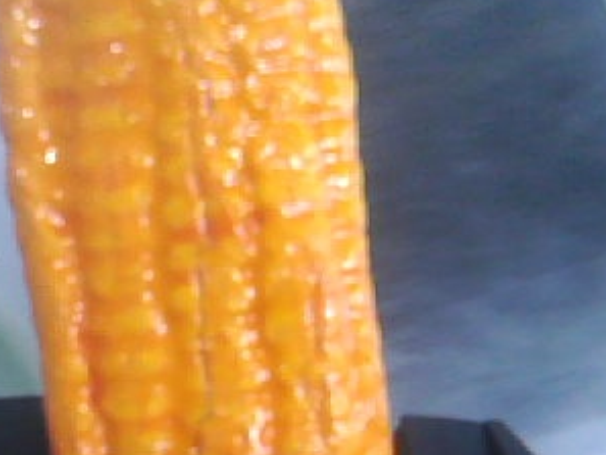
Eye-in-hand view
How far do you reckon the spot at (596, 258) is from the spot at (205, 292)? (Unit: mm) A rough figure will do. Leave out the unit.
151
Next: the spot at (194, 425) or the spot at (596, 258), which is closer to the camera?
spot at (194, 425)
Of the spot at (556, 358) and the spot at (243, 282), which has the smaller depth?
spot at (243, 282)
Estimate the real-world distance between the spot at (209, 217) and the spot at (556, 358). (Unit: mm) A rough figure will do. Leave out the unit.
140
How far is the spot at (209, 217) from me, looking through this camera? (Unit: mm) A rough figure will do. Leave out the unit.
93
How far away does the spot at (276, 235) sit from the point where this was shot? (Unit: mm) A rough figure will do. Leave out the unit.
94
